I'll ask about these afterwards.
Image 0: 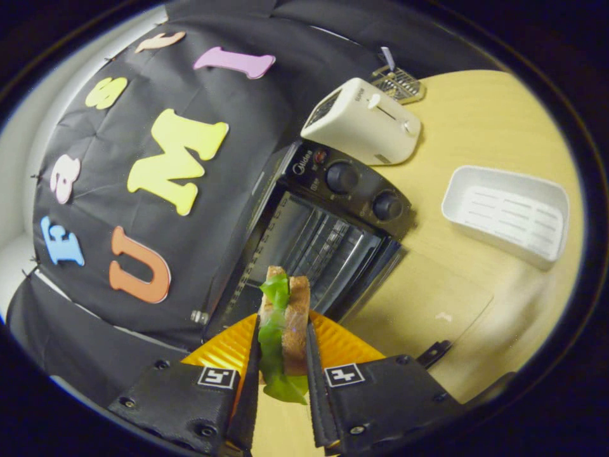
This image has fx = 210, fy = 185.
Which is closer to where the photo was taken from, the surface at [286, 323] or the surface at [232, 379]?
The surface at [232, 379].
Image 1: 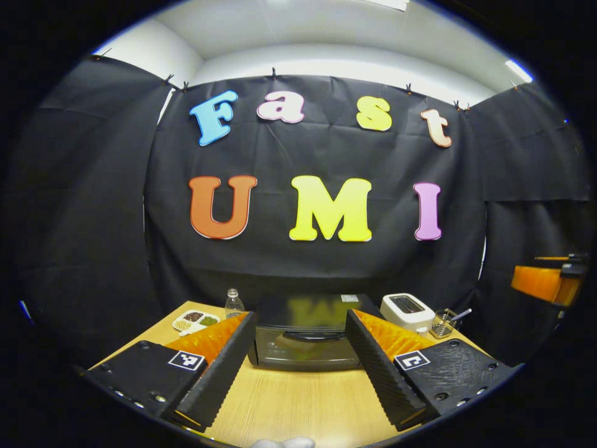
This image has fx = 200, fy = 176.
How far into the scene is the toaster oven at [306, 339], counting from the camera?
Around 33.0 cm.
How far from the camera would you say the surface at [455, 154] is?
Around 70.1 cm.
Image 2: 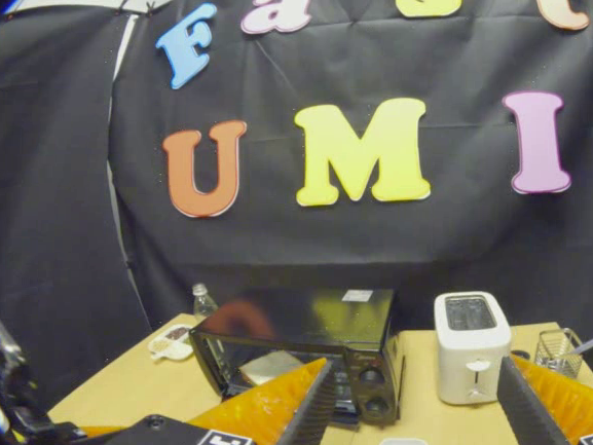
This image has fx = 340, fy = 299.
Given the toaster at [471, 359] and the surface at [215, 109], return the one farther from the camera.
The surface at [215, 109].
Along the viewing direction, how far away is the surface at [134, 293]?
Around 114.4 cm.
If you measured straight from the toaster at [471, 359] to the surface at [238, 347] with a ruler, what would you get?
Around 41.3 cm.
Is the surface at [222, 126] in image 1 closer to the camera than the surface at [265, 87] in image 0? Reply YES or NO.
NO.
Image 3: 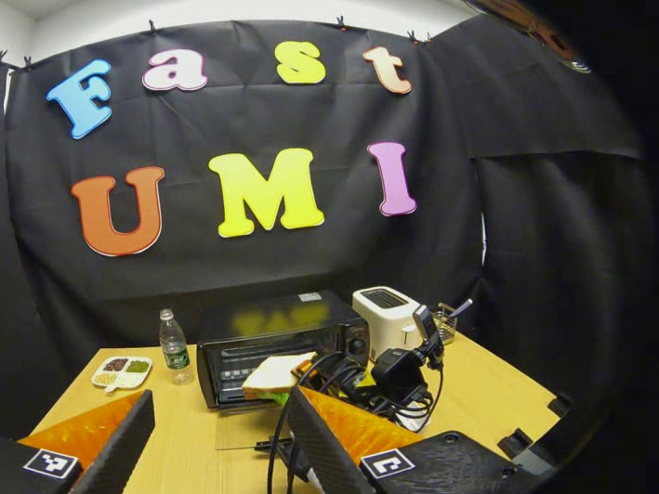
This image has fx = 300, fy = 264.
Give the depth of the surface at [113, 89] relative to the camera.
Around 63.3 cm.
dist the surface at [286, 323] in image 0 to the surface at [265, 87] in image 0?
Around 69.1 cm.
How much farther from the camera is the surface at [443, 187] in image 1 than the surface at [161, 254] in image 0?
15.8 cm.
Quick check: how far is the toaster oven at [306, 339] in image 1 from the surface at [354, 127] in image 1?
Around 86.7 cm.
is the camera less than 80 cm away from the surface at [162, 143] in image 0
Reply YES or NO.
YES.
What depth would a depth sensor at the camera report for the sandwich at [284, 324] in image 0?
Around 11.4 cm.
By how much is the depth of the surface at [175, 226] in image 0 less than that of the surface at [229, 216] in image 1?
19.6 cm.
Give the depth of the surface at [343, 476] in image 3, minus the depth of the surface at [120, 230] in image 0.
-42.7 cm.
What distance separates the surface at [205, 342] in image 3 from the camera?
Around 45.3 cm.
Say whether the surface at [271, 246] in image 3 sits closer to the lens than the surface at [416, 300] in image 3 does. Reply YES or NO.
YES.
